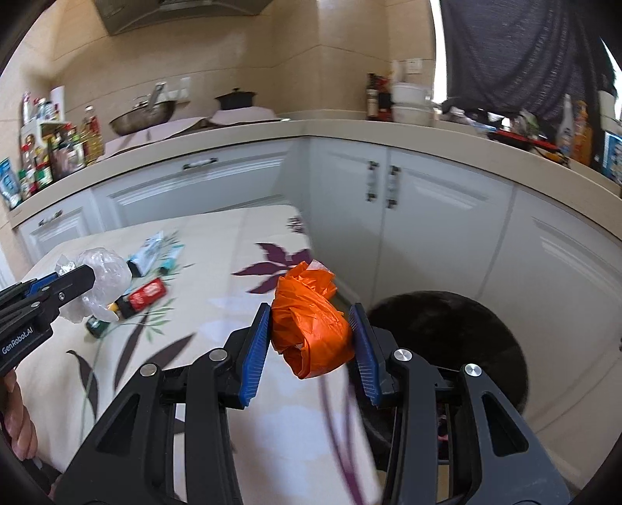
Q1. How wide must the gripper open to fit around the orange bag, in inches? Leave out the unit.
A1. 1.2

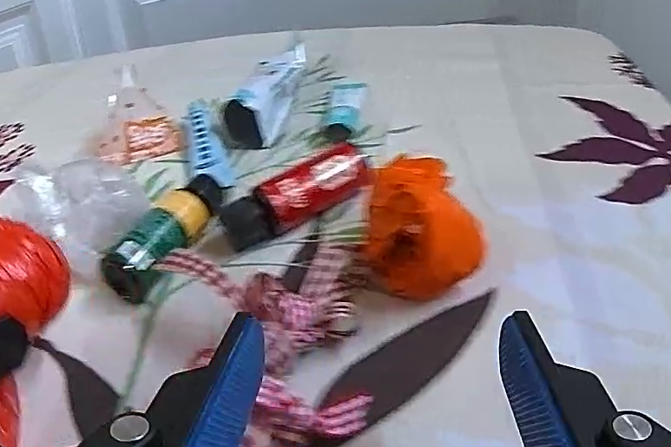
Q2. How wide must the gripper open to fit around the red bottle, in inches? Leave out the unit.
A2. 0.9

